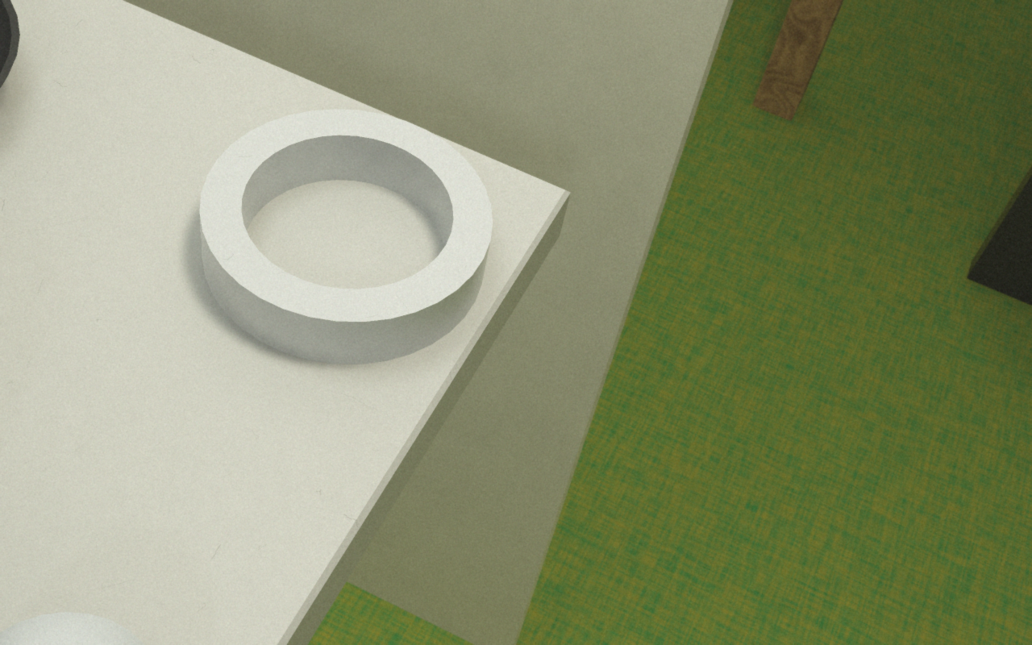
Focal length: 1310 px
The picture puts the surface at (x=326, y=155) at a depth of 503 mm.
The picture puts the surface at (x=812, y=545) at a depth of 1436 mm.
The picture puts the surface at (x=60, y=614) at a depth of 340 mm.
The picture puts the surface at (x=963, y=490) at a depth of 1512 mm.
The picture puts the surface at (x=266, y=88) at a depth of 542 mm.
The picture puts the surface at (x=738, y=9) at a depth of 2029 mm.
